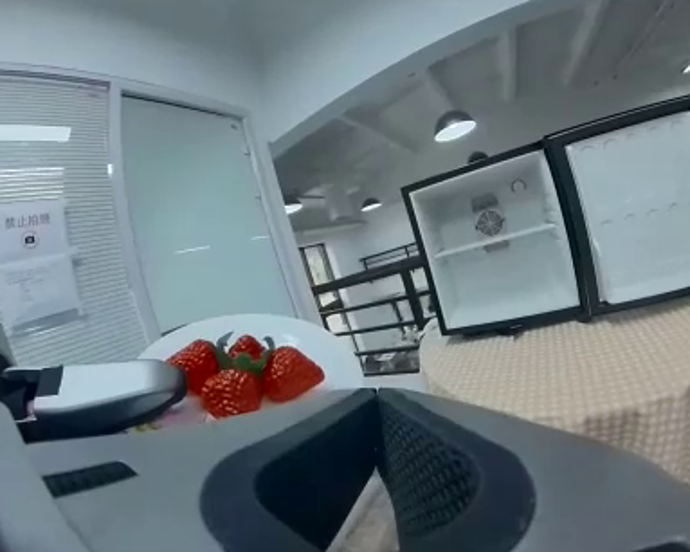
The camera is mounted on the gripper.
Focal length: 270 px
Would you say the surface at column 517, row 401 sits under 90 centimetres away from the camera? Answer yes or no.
Yes
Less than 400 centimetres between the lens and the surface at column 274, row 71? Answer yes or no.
Yes
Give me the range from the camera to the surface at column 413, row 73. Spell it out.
One hundred forty-five centimetres
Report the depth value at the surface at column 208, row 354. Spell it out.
Fifteen centimetres
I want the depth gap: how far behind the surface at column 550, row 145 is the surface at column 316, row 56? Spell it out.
One hundred sixteen centimetres
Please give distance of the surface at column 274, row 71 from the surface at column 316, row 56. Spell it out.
Forty-three centimetres
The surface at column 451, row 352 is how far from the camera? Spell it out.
Seventy-four centimetres
